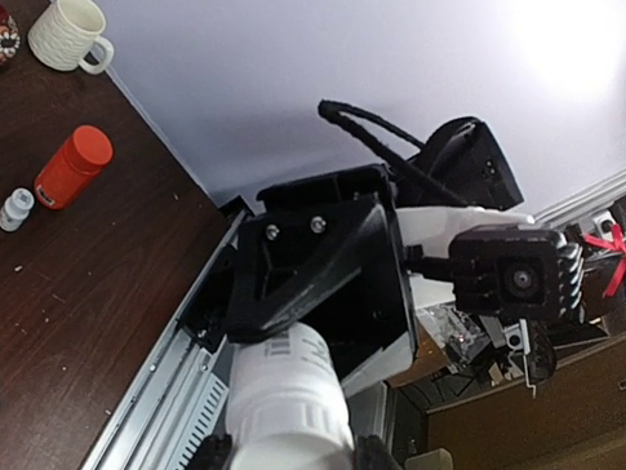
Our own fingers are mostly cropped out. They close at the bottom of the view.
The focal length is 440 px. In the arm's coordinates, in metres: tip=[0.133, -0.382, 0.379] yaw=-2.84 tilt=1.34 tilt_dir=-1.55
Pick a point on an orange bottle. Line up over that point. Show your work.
Orange bottle: at (87, 151)
Spot straight below the gripper: (291, 457)
Offset right in the picture ≈ -0.037 m
Offset up in the picture ≈ 0.330 m
Picture right, in the arm's axes = (cos(yaw), sin(yaw)) = (cos(-2.84), sin(-2.84)) = (-0.955, -0.297)
Picture up, in the arm's axes = (-sin(yaw), cos(yaw)) = (0.297, -0.955)
Move = offset right × picture right + offset up × picture up = -0.037 × (-0.955, -0.297) + 0.330 × (0.297, -0.955) = (0.133, -0.304) m
New position = tip + move = (0.133, -0.382) + (0.133, -0.304) = (0.266, -0.686) m
Distance to move = √(0.133² + (-0.304)²) = 0.332 m
Lined up before the move (within 0.02 m)? 0.332 ≥ 0.02, so no
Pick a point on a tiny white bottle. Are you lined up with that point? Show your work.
Tiny white bottle: at (18, 205)
Spot straight below the gripper: (291, 457)
Offset right in the picture ≈ -0.064 m
Offset up in the picture ≈ 0.264 m
Picture right, in the arm's axes = (cos(yaw), sin(yaw)) = (cos(-2.84), sin(-2.84)) = (-0.955, -0.297)
Picture up, in the arm's axes = (-sin(yaw), cos(yaw)) = (0.297, -0.955)
Move = offset right × picture right + offset up × picture up = -0.064 × (-0.955, -0.297) + 0.264 × (0.297, -0.955) = (0.140, -0.233) m
New position = tip + move = (0.133, -0.382) + (0.140, -0.233) = (0.273, -0.615) m
Distance to move = √(0.140² + (-0.233)²) = 0.272 m
Lined up (within 0.02 m)? 0.272 ≥ 0.02, so no
